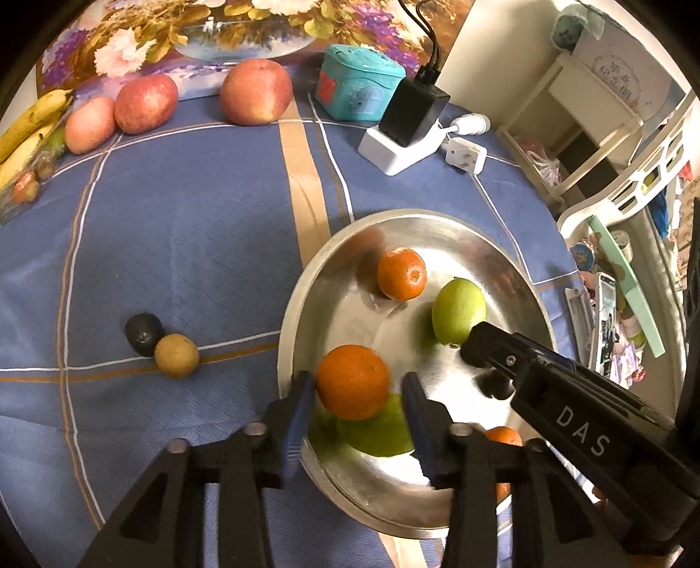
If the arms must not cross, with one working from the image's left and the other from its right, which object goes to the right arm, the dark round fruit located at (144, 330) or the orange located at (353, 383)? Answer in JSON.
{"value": "the orange"}
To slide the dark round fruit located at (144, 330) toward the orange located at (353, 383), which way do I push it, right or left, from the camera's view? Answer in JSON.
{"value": "right"}
